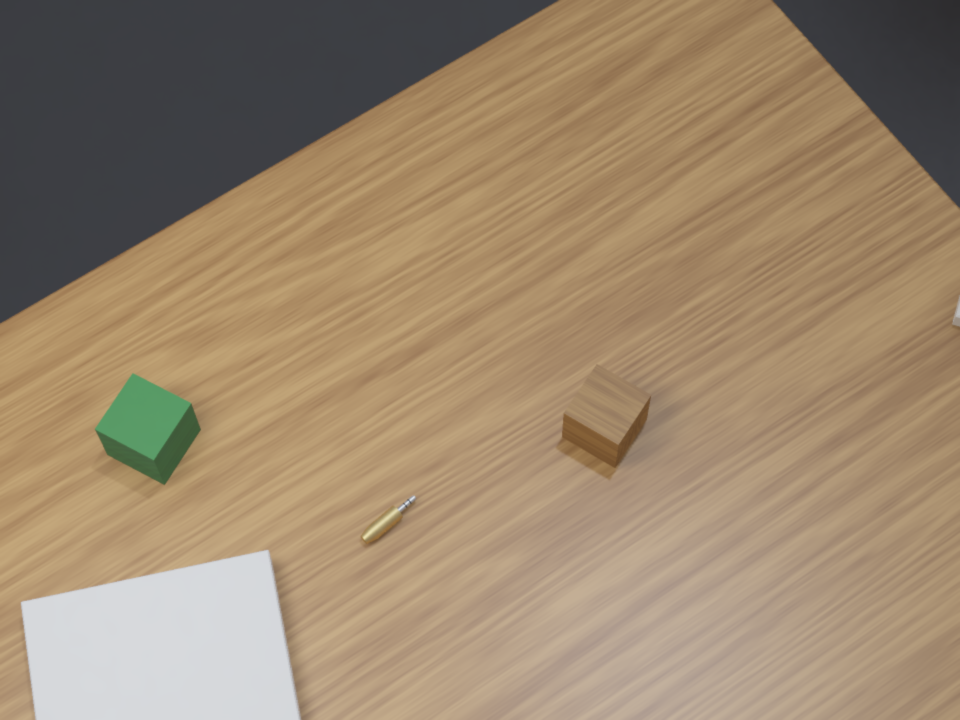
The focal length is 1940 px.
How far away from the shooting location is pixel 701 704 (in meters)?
1.13

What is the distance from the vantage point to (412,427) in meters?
1.20

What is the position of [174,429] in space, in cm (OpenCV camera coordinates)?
(-18.3, 4.2, 116.1)

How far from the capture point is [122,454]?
1178 mm

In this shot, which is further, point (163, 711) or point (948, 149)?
point (948, 149)

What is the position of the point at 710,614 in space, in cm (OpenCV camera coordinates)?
(13.7, 15.1, 115.2)

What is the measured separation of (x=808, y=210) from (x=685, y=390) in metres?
0.15

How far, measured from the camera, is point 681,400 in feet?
3.97

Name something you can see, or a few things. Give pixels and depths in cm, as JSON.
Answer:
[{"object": "block", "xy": [605, 415], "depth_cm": 116.5}, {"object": "cube", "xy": [148, 428], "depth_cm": 116.0}]

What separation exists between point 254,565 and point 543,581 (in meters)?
0.17

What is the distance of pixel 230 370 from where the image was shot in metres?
1.22

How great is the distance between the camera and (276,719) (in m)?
1.11

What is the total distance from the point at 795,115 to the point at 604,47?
0.451 ft

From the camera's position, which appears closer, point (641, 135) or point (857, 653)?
point (857, 653)

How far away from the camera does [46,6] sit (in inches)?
85.08

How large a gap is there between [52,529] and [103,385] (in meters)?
0.10

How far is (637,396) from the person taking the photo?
46.05 inches

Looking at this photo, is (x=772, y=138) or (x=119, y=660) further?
(x=772, y=138)
